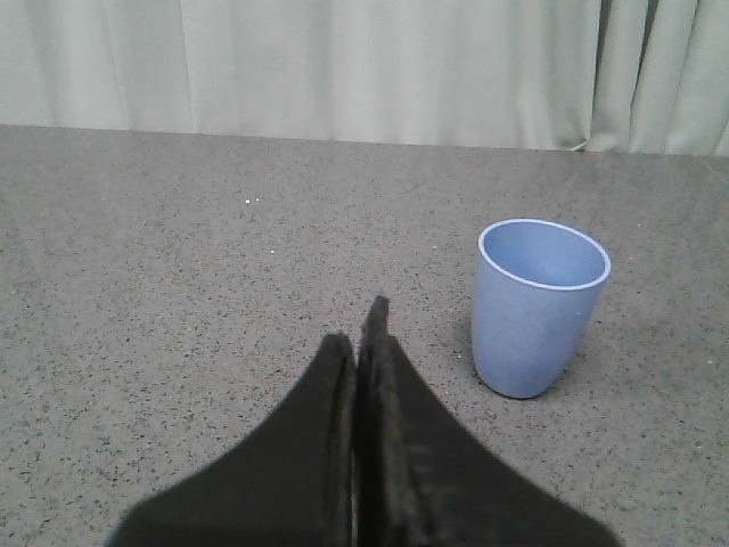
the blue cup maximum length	118 mm
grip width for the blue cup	70 mm
